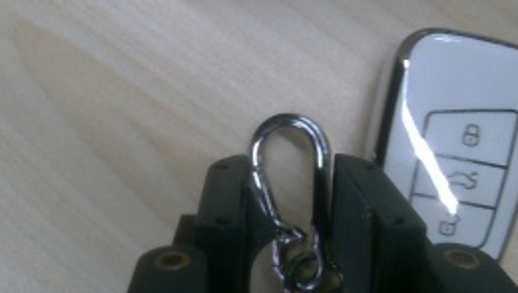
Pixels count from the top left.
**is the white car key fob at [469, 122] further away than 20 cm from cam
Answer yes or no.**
No.

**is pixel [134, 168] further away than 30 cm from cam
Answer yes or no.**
No.

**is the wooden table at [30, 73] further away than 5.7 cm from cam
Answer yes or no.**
Yes.

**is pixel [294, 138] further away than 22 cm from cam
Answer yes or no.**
No.

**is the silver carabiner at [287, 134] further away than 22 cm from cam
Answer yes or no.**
No.

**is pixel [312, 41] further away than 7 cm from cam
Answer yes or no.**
Yes.

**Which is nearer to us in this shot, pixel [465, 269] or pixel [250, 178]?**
Pixel [465, 269].

